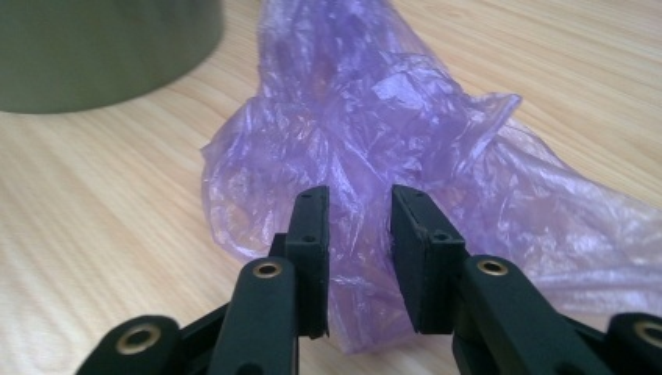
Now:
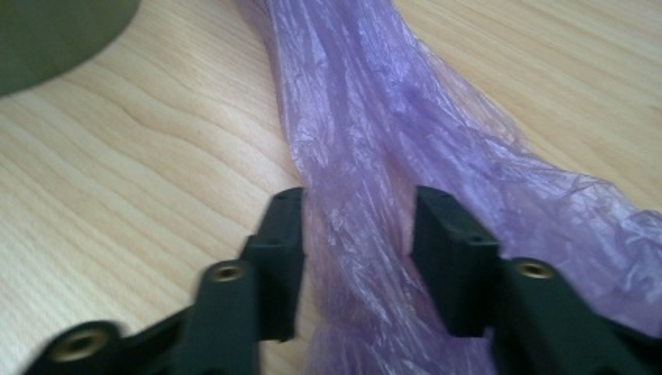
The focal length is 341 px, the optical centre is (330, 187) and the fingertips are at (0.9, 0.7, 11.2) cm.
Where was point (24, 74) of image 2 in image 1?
[142, 83]
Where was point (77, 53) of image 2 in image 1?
[178, 69]
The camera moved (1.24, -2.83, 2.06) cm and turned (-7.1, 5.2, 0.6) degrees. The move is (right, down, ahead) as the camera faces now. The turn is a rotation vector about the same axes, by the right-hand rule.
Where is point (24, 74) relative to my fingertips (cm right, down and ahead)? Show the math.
Same point in image 1: (142, 83)
Lens distortion: small
Without the rotation = (142, 83) rotated by (7.1, -5.2, -0.6) degrees = (87, 29)
Parallax in x = 87 - 24 = 63 px
Pixels from centre = 87 - 330 = -243 px
Depth = (focal length · move right - pixels from centre · move ahead) / parallax = (341 · 1.24 - (-243) · 2.06) / 63 = (422.84 - (-500.58)) / 63 = 923.42 / 63 = 14.7 cm
Right of the camera = (x - centre x) · depth / focal length = (24 - 330) · 14.7 / 341 = -13.2 cm
Down from the camera = (y - centre y) · depth / focal length = (74 - 187) · 14.7 / 341 = -4.9 cm
Offset = (right, down, depth) - fingertips = (-13.2, -4.9, 14.7) - (0.9, 0.7, 11.2) = (-14.1, -5.6, 3.5) cm
If I closed now, would that point be between the fingertips? no
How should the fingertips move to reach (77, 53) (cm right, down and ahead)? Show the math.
Same point in image 1: (178, 69)
Lens distortion: small
Without the rotation = (178, 69) rotated by (7.1, -5.2, -0.6) degrees = (128, 14)
Parallax in x = 128 - 77 = 51 px
Pixels from centre = 128 - 330 = -202 px
Depth = (focal length · move right - pixels from centre · move ahead) / parallax = (341 · 1.24 - (-202) · 2.06) / 51 = (422.84 - (-416.12)) / 51 = 838.96 / 51 = 16.5 cm
Right of the camera ≈ -12.4 cm
Down from the camera ≈ -6.5 cm
Offset = (right, down, depth) - fingertips = (-12.4, -6.5, 16.5) - (0.9, 0.7, 11.2) = (-13.3, -7.2, 5.3) cm
If I closed now, would that point be between the fingertips? no
